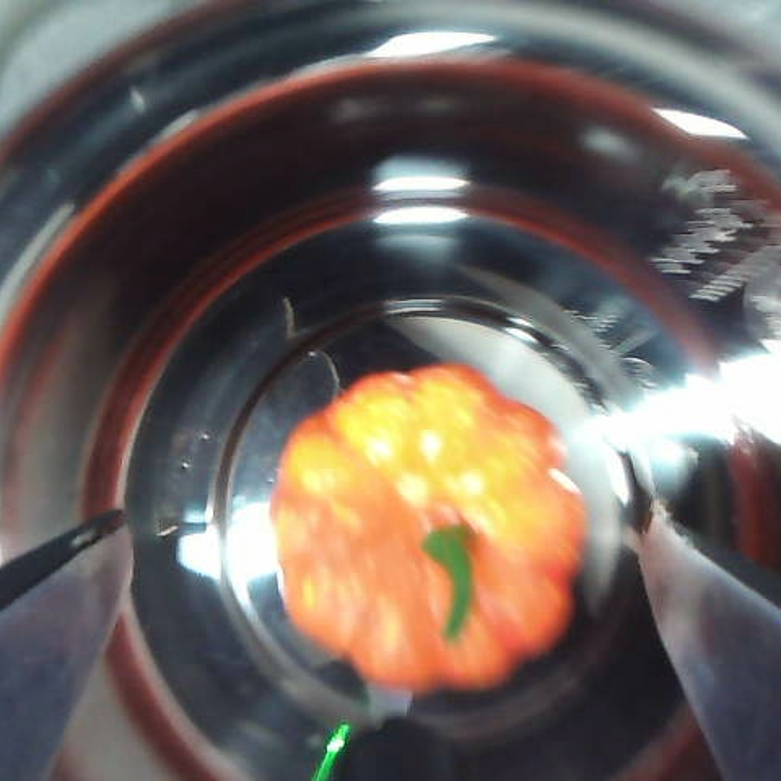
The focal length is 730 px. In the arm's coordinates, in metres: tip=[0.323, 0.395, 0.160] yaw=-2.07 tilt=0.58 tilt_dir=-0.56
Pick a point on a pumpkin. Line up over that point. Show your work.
Pumpkin: pixel (425, 521)
Going straight down, the gripper lands at: (382, 532)
Offset right in the image ≈ 0.010 m
Offset up in the image ≈ 0.002 m
Image right, in the arm's axes = (cos(yaw), sin(yaw)) = (cos(-2.07), sin(-2.07)) = (-0.479, -0.878)
Image up, in the arm's axes = (-sin(yaw), cos(yaw)) = (0.878, -0.479)
Move = offset right × image right + offset up × image up = 0.010 × (-0.479, -0.878) + 0.002 × (0.878, -0.479) = (-0.003, -0.010) m
Target = tip + move = (0.323, 0.395) + (-0.003, -0.010) = (0.320, 0.385) m
Distance to move = √((-0.003)² + (-0.010)²) = 0.010 m
Lined up to begin with (within 0.02 m)? 0.010 < 0.02, so yes
